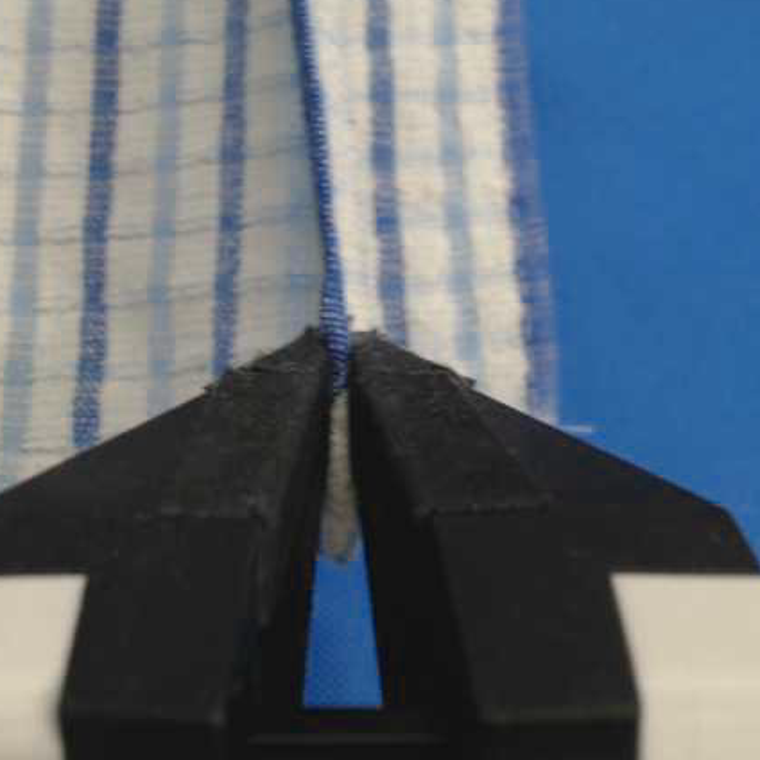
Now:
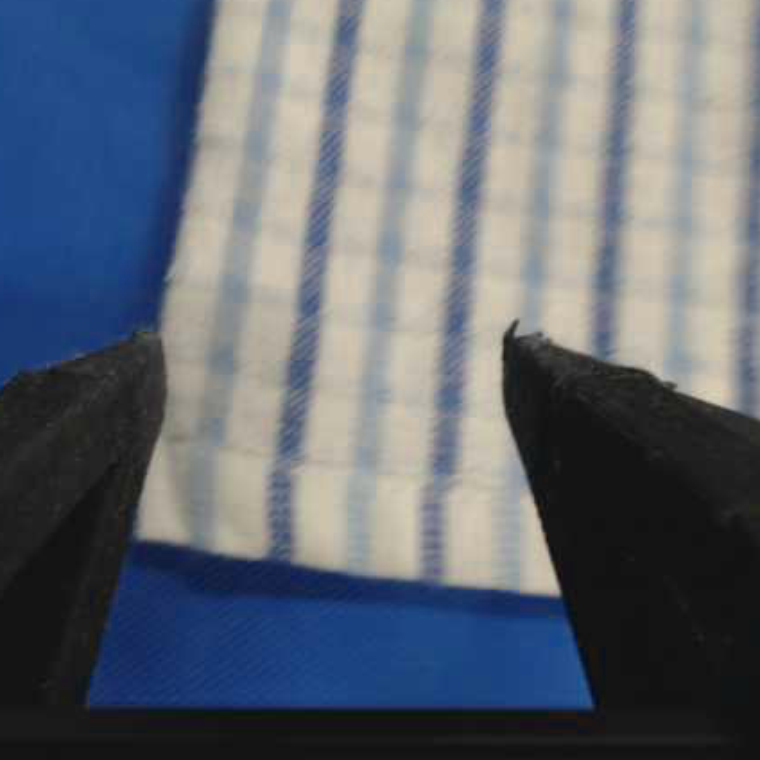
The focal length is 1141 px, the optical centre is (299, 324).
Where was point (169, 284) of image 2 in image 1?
out of view
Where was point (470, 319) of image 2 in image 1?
[110, 297]
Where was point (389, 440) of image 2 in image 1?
[34, 421]
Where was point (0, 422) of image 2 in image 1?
on the gripper
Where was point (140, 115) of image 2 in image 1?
out of view
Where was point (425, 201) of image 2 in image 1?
[58, 188]
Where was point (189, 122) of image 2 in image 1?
out of view
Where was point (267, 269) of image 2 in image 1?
out of view
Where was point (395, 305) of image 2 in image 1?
[33, 291]
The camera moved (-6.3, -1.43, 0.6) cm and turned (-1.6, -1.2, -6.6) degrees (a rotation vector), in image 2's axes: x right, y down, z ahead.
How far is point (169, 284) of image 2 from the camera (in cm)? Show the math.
Same point in image 1: out of view, so can't triangulate
Depth by eye ≈ 20.9 cm
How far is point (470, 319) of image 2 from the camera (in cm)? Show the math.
Same point in image 1: (110, 297)
Lens distortion: small
With the camera's turn undone = (110, 297) rotated by (1.6, 1.2, 6.6) degrees = (140, 245)
Disparity in x = 140 - 470 = -330 px
Pixels from centre = 140 - 299 = -159 px
Depth = (focal length × move right - pixels from centre × move ahead) / disparity = (1141 × (-6.3) - (-159) × 0.6) / (-330) = (-7188.3 - (-95.4)) / (-330) = -7092.9 / (-330) = 21.5 cm
